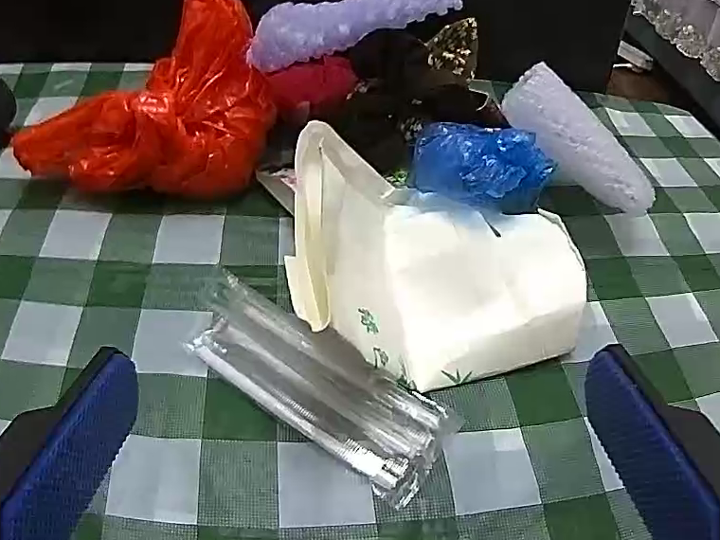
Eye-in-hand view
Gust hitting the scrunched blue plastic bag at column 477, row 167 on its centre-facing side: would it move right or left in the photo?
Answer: Right.
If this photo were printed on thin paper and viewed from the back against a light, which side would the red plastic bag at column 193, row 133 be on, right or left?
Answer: Right.
